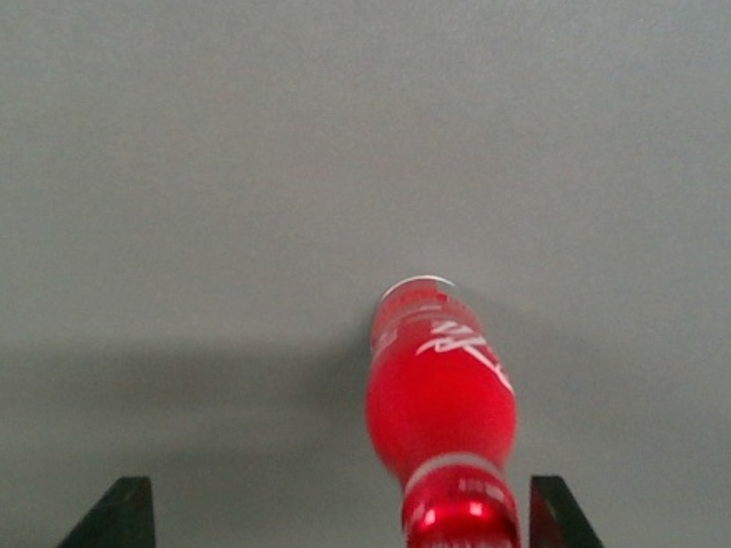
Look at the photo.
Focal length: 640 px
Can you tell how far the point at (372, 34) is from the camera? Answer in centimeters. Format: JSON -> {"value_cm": 27}
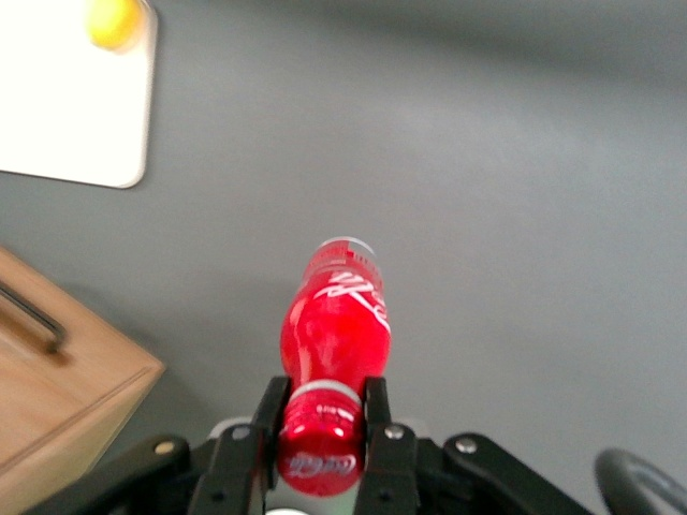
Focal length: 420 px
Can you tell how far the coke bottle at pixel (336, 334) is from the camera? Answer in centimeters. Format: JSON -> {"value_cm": 15}
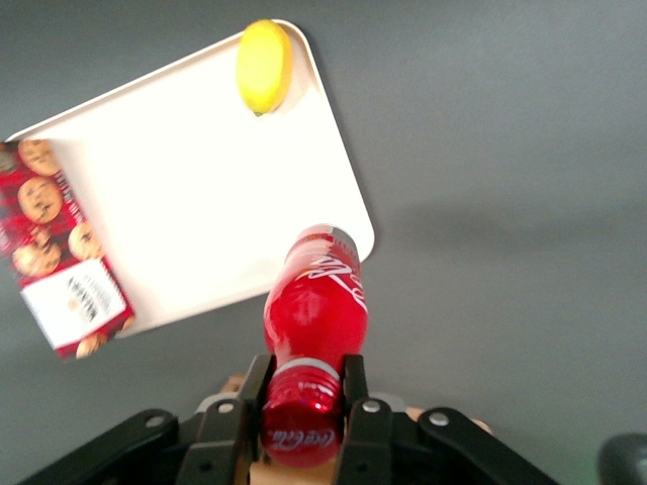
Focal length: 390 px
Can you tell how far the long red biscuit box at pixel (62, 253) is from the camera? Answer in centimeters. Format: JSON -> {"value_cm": 40}
